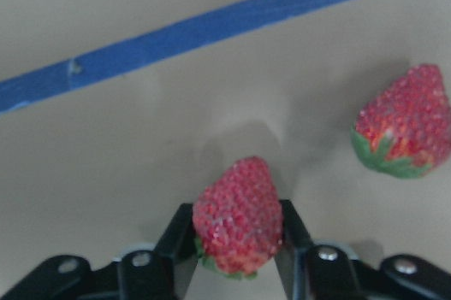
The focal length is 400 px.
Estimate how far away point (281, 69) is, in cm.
13.2
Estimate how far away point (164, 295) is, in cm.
8.8
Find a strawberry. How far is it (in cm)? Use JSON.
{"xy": [405, 131], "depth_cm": 12.3}
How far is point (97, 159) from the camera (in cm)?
13.9
